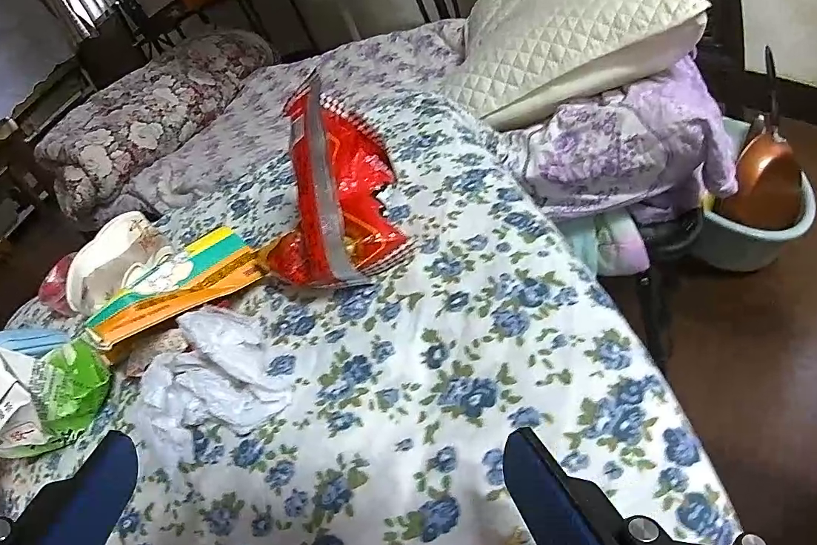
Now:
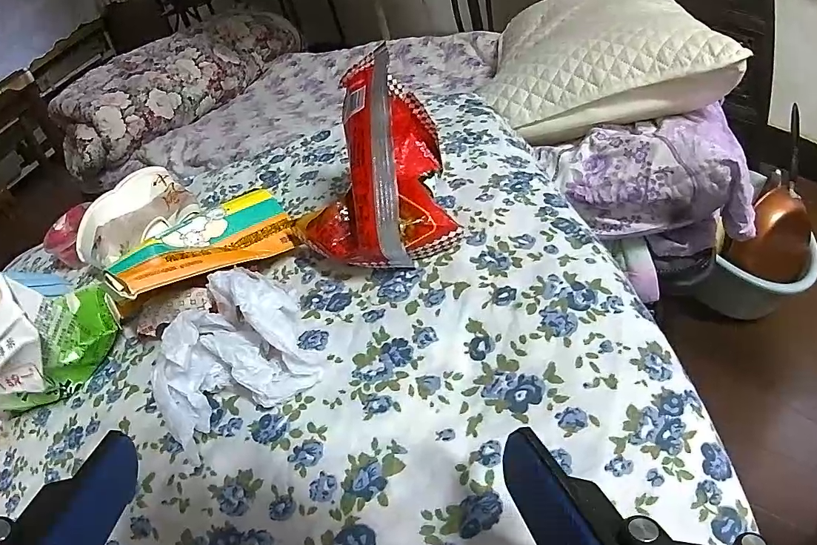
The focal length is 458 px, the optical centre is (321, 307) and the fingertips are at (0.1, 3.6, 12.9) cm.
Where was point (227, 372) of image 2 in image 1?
[204, 406]
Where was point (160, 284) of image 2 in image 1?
[133, 332]
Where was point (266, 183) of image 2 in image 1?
[236, 213]
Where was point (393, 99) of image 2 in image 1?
[335, 120]
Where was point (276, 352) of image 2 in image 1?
[244, 383]
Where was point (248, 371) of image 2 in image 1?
[221, 403]
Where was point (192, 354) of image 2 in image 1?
[169, 394]
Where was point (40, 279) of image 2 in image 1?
[37, 333]
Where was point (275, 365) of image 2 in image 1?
[247, 394]
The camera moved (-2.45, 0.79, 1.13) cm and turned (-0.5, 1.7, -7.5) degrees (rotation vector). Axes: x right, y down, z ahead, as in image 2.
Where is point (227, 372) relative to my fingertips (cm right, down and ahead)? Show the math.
Same point in image 1: (204, 406)
Lens distortion: too large to triangulate
Estimated depth ≈ 18.1 cm
Right of the camera = (x - centre x) * depth / focal length = (227 - 321) * 18.1 / 458 = -3.7 cm
Down from the camera = (y - centre y) * depth / focal length = (372 - 307) * 18.1 / 458 = 2.6 cm
Offset = (right, down, depth) - fingertips = (-3.7, 2.6, 18.1) - (0.1, 3.6, 12.9) = (-3.8, -1.0, 5.2) cm
Between the fingers? no
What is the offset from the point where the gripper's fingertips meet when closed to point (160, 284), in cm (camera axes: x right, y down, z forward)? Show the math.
Same point in image 1: (133, 332)
Lens distortion: too large to triangulate
Estimated depth ≈ 19.4 cm
Right of the camera ≈ -7.2 cm
Down from the camera ≈ -1.0 cm
Offset = (right, down, depth) - fingertips = (-7.2, -1.0, 19.4) - (0.1, 3.6, 12.9) = (-7.3, -4.6, 6.5) cm
Between the fingers? no
